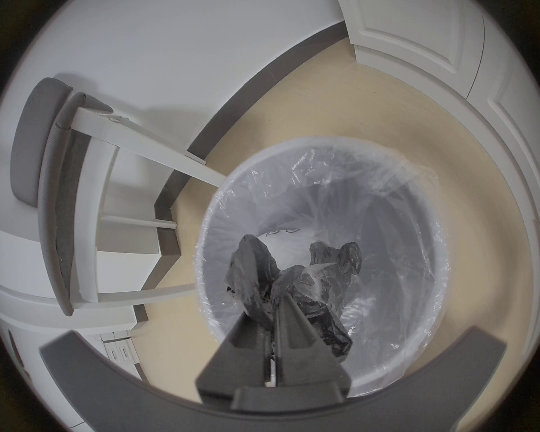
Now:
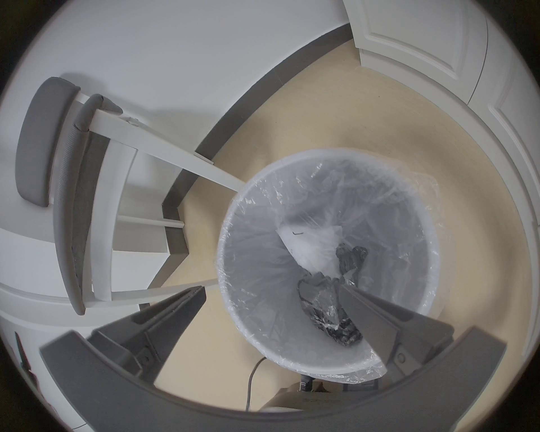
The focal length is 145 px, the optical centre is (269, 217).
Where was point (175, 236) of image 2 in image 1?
[167, 237]
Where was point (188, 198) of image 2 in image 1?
[181, 199]
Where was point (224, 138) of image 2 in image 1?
[216, 137]
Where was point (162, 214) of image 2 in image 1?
[155, 214]
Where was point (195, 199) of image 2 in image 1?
[187, 199]
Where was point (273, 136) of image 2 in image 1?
[265, 134]
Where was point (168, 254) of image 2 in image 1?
[159, 255]
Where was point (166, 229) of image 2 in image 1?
[158, 229]
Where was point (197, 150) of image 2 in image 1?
[188, 149]
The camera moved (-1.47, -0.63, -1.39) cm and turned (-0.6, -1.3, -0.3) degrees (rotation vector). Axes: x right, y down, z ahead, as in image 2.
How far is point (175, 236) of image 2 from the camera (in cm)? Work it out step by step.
Same point in image 1: (167, 237)
Lens distortion: too large to triangulate
Estimated depth ≈ 60.0 cm
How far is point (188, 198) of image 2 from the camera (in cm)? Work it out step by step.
Same point in image 1: (181, 199)
Lens distortion: too large to triangulate
Estimated depth ≈ 67.0 cm
